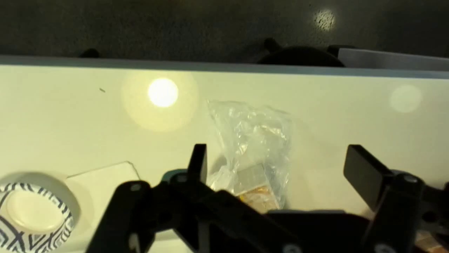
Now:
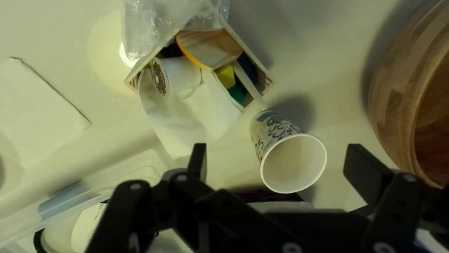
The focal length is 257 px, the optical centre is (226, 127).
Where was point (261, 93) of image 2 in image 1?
hidden
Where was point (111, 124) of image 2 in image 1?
hidden
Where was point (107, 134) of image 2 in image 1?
hidden
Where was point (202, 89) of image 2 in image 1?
hidden
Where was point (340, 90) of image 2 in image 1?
hidden
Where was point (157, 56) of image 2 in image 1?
hidden
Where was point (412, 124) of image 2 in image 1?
out of view
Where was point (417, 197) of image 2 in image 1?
on the gripper
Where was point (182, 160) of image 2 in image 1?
out of view
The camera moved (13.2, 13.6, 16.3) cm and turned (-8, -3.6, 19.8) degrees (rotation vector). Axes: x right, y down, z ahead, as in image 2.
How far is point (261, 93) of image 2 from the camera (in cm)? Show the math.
Match in image 1: hidden, so can't triangulate
Estimated depth ≈ 32.8 cm
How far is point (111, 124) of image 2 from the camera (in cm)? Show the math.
Match in image 1: hidden, so can't triangulate
Estimated depth ≈ 38.1 cm
